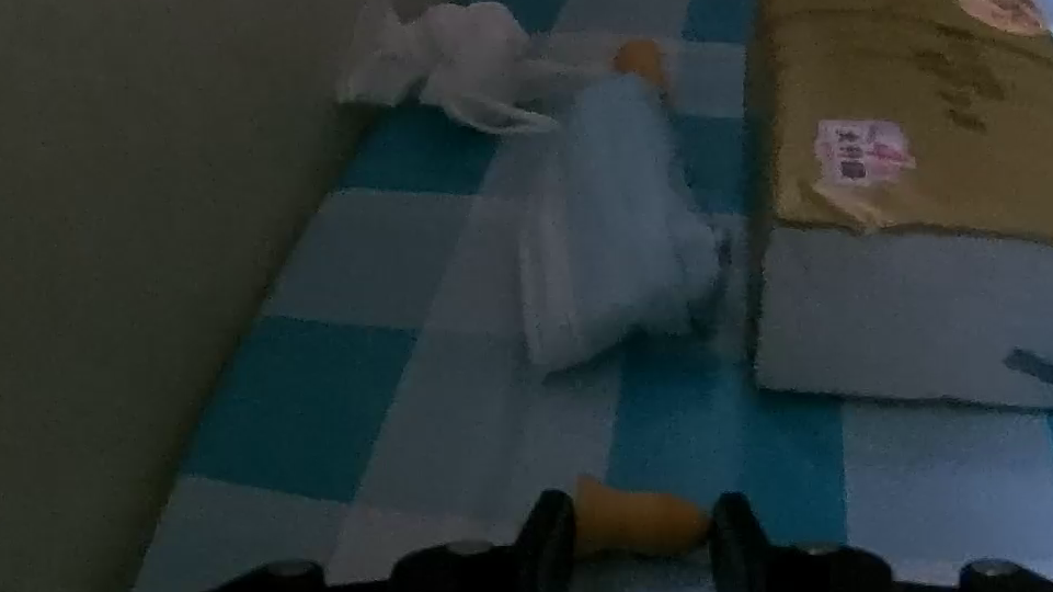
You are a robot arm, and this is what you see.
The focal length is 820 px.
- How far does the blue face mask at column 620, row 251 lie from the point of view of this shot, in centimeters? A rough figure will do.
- ~19 cm
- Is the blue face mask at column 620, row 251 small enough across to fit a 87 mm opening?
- yes
